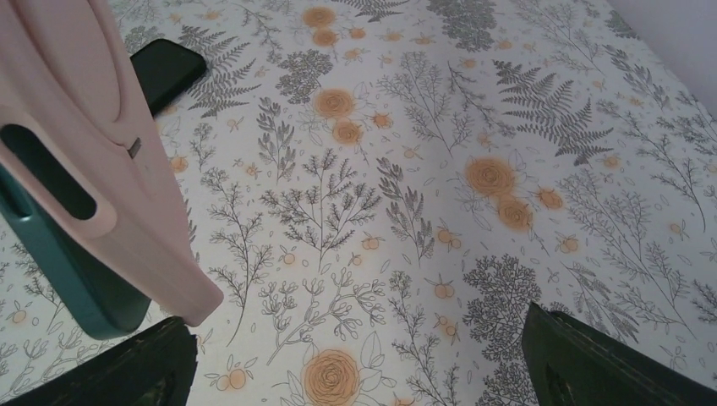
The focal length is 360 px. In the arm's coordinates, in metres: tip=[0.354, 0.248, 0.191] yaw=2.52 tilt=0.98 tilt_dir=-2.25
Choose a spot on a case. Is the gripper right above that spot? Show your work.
Case: pixel (101, 161)
Where the gripper would land: (347, 386)
Offset right in the picture: about -0.061 m
Offset up in the picture: about 0.030 m
Picture right, in the arm's axes = (cos(yaw), sin(yaw)) = (cos(2.52), sin(2.52)) = (-0.813, 0.582)
Picture up, in the arm's axes = (-sin(yaw), cos(yaw)) = (-0.582, -0.813)
Move = offset right * picture right + offset up * picture up = -0.061 * (-0.813, 0.582) + 0.030 * (-0.582, -0.813) = (0.032, -0.060) m
New position = tip + move = (0.354, 0.248) + (0.032, -0.060) = (0.386, 0.188) m
Length of the move = sqrt(0.032^2 + (-0.060)^2) = 0.068 m
Lined up (within 0.02 m)? 0.068 >= 0.02, so no
